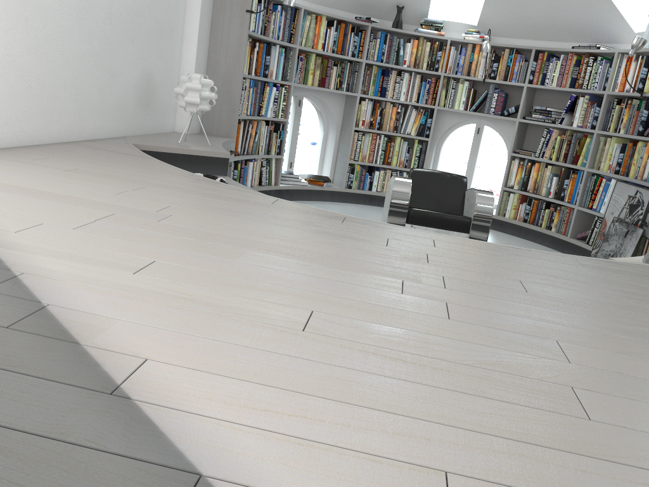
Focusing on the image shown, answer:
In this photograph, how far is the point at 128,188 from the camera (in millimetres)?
2426

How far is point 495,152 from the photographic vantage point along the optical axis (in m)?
30.2

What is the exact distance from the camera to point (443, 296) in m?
1.64

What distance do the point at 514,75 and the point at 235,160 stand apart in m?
3.26

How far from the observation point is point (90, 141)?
11.8 ft

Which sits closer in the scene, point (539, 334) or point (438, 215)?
point (539, 334)

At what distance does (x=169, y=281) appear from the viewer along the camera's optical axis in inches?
56.2

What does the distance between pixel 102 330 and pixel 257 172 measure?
482cm

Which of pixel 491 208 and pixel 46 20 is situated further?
pixel 491 208

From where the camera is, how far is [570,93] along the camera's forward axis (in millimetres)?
6128

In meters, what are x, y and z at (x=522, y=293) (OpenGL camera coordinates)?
(0.63, -0.21, -1.79)

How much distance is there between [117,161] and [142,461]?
2524 mm

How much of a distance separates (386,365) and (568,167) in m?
5.40

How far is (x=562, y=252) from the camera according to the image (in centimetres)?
586

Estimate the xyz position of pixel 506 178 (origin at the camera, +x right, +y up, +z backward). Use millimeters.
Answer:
(2073, 547, -6392)

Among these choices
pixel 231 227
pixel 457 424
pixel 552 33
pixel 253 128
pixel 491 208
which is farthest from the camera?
pixel 552 33

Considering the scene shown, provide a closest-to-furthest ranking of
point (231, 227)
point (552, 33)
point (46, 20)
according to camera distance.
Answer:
1. point (231, 227)
2. point (46, 20)
3. point (552, 33)

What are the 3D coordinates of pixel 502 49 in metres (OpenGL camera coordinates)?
(2.06, 2.05, -6.52)

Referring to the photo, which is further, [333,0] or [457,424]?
[333,0]

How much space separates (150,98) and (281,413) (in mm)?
3950

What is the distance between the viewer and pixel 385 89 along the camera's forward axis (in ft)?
21.6

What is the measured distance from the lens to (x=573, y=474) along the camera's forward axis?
34.8 inches

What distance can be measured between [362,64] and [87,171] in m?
4.33
